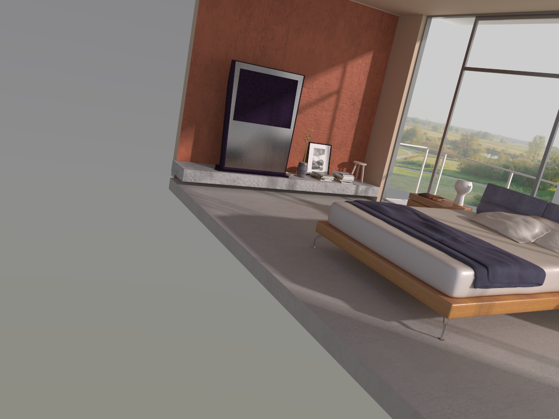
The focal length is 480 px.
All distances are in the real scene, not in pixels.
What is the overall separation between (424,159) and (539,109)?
17.6 m

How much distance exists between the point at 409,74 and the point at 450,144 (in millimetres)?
17354

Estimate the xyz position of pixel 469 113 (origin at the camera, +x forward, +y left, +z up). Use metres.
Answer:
(23.66, -9.30, 4.68)

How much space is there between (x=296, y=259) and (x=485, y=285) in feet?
5.87

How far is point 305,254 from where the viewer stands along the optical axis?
5.08m

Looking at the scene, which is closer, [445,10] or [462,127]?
[445,10]

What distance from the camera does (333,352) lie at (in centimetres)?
353

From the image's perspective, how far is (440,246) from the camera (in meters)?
4.12

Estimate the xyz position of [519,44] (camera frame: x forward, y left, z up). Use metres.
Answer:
(22.59, -11.22, 7.71)

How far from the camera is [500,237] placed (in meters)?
5.07

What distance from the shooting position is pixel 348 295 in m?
4.24

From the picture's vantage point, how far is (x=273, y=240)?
532cm

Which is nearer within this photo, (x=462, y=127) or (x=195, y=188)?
(x=195, y=188)

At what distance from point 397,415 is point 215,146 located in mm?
5326

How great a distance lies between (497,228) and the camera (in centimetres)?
523

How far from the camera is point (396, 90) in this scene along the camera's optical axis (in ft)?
27.0

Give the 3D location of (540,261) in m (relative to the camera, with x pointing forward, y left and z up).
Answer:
(4.39, -2.36, -0.47)

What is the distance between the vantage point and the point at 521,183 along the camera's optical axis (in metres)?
23.8

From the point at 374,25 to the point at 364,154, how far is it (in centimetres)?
220

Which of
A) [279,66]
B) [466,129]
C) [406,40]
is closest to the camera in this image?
[279,66]

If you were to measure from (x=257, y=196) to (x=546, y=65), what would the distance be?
21.0 m

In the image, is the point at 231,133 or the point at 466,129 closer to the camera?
the point at 231,133

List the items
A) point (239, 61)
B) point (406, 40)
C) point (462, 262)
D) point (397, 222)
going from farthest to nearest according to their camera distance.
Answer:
1. point (406, 40)
2. point (239, 61)
3. point (397, 222)
4. point (462, 262)
